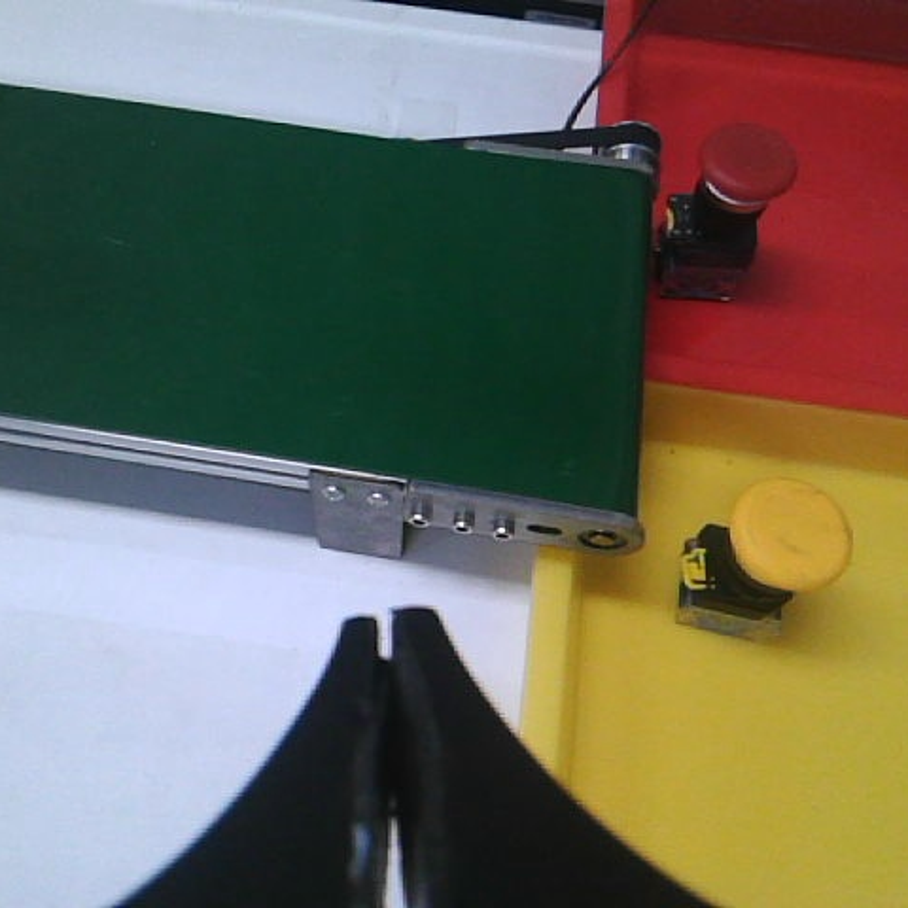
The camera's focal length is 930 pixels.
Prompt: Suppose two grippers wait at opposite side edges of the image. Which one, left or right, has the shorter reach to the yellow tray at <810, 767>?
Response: right

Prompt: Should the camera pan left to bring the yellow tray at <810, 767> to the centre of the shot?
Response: no

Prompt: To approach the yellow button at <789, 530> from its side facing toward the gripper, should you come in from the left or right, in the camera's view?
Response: left

